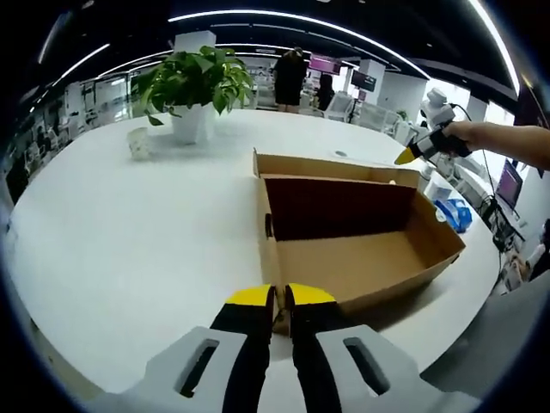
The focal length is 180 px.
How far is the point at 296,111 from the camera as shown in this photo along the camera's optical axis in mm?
2711

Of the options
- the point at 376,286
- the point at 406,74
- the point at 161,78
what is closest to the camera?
the point at 376,286

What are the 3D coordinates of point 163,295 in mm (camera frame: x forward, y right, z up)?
(163, -140, -108)

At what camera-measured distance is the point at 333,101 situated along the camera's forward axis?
2298mm

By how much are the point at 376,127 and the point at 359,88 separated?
1.23 meters

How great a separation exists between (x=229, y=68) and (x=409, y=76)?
6733 mm

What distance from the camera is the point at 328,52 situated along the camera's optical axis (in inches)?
185.99

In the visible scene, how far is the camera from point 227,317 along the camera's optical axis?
0.07 meters

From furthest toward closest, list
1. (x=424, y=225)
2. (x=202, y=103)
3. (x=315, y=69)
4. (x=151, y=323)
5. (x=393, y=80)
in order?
(x=393, y=80)
(x=315, y=69)
(x=202, y=103)
(x=424, y=225)
(x=151, y=323)

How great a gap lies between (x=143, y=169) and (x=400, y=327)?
0.60 meters

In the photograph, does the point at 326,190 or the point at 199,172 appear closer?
the point at 326,190

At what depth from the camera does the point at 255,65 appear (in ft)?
16.16

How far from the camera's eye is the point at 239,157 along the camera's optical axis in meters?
0.44

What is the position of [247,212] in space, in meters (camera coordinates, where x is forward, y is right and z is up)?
(0.296, -0.057, -0.012)

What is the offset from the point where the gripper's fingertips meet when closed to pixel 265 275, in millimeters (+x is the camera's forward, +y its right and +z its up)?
(82, -17, -35)

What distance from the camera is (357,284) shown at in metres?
0.21

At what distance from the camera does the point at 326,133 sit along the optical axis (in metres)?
0.74

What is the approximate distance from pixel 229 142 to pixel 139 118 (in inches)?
30.35

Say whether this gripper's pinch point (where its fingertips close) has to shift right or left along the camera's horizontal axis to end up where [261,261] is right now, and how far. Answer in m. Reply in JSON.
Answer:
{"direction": "left", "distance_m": 0.023}

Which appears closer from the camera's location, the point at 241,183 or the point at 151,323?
the point at 151,323

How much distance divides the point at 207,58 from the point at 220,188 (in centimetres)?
32.7

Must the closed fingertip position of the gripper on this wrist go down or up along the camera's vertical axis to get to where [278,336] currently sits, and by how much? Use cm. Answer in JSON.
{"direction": "down", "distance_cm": 8.9}

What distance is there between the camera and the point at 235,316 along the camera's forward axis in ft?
0.24

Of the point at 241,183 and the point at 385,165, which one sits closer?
the point at 241,183

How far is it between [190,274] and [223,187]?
0.19 metres

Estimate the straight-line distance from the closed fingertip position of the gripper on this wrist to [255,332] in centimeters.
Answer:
6.3

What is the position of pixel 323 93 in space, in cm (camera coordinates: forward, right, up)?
(248.1, 67.4, 179.0)
